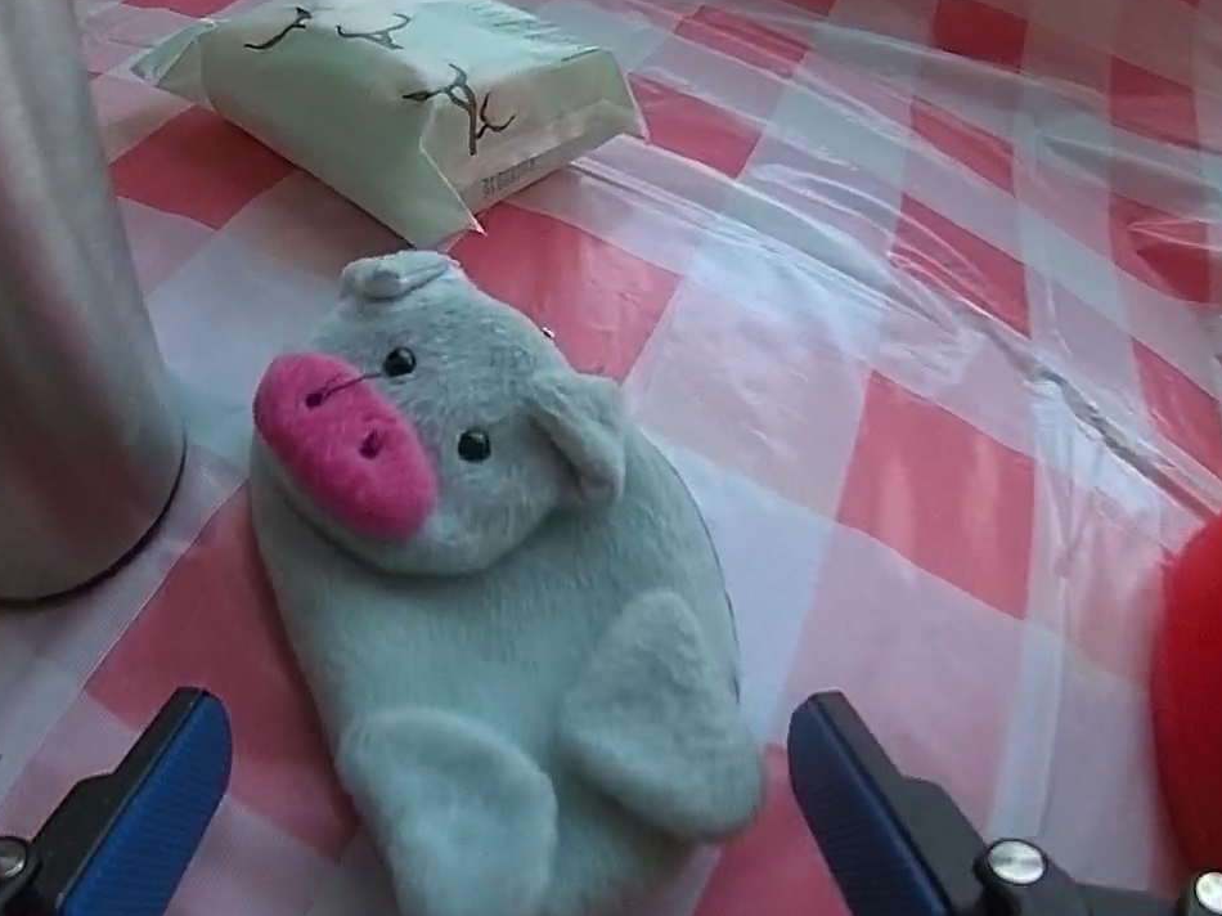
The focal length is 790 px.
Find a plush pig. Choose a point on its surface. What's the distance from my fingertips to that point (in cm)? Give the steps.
Where the fingertips would meet: pixel (517, 704), depth ≈ 12.9 cm
Plush pig: pixel (499, 584), depth ≈ 13.4 cm
Ahead = object depth − fingertip depth = 13.4 − 12.9 = 0.5 cm
Right of the fingertips ≈ -0.3 cm
Down from the fingertips ≈ -2.0 cm
Straight-line distance = √(ahead² + right² + down²) = √(0.5² + (-0.3)² + (-2.0)²) = 2.1 cm
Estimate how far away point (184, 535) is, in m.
0.145
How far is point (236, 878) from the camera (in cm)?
11.2
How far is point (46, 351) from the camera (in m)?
0.099
